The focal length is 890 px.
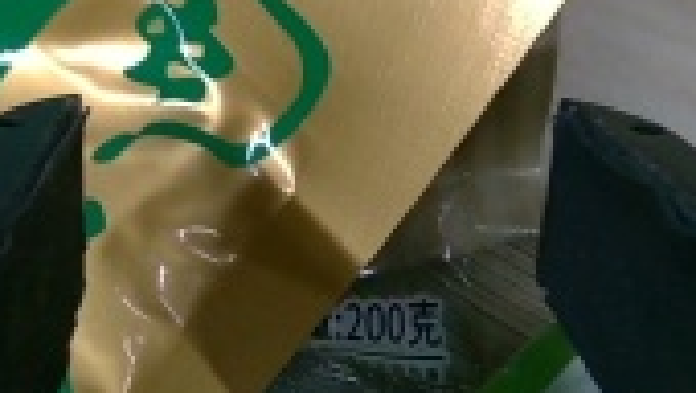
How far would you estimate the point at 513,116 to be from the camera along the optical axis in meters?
0.141

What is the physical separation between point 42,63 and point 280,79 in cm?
3.7

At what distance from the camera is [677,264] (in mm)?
79

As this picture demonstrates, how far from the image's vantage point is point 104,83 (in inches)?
4.74

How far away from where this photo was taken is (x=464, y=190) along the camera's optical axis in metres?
0.142

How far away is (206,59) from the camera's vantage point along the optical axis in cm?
11.6

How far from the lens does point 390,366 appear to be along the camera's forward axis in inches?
5.45

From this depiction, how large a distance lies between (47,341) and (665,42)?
0.130 meters

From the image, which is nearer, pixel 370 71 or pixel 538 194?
pixel 370 71

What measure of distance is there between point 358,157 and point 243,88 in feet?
0.060

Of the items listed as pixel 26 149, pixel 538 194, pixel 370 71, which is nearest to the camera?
pixel 26 149

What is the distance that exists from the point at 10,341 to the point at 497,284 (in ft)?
0.280

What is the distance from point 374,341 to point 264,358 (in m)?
0.028

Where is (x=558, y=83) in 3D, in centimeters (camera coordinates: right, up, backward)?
(3.8, 2.1, -17.0)

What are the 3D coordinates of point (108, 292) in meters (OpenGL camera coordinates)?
(-0.033, -0.013, -0.121)

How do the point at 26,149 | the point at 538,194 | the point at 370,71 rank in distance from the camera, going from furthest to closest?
the point at 538,194 → the point at 370,71 → the point at 26,149

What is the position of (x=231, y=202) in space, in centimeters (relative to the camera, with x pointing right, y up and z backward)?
(-1.5, -0.1, -11.5)

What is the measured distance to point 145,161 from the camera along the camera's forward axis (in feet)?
0.390

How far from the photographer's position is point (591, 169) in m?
0.091

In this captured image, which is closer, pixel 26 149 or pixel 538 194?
pixel 26 149

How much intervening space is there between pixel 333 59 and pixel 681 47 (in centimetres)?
8.7

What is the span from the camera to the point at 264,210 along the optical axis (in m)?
0.113
